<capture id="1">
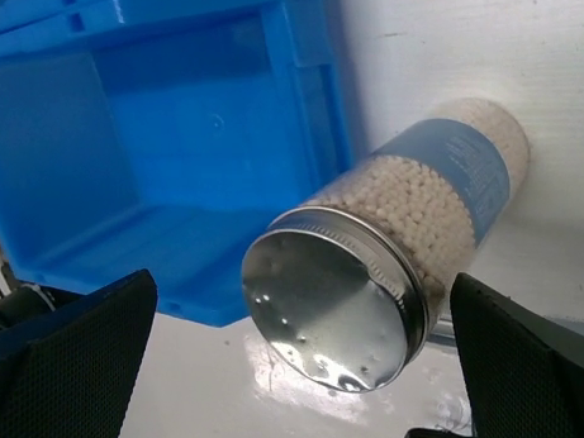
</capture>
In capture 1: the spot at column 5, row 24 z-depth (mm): 238
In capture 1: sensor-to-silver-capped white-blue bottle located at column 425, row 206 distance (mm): 151
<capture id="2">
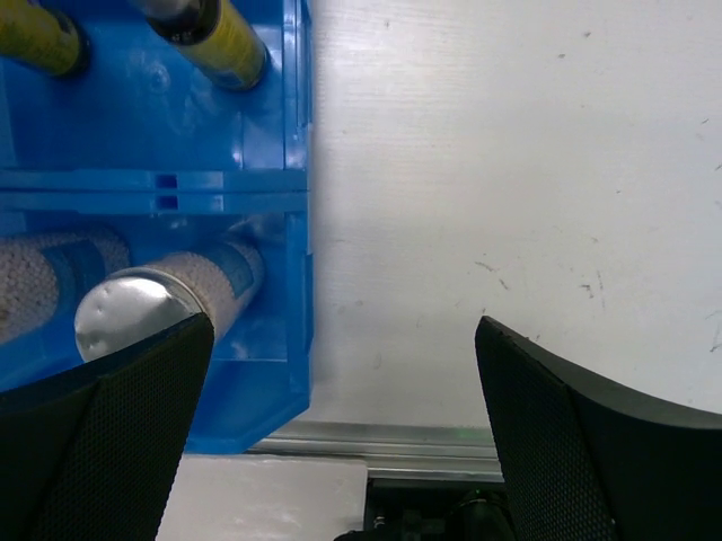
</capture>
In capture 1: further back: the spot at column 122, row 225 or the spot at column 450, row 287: spot at column 122, row 225
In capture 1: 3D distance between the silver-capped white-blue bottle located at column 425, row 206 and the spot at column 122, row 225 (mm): 294
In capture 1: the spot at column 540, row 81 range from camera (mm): 218
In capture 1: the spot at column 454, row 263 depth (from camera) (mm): 151
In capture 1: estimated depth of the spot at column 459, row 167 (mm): 174
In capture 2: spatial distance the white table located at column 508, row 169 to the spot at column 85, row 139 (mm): 316
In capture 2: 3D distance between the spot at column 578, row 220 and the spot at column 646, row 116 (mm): 89
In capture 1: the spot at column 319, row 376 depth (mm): 155
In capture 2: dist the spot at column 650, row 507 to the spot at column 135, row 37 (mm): 377
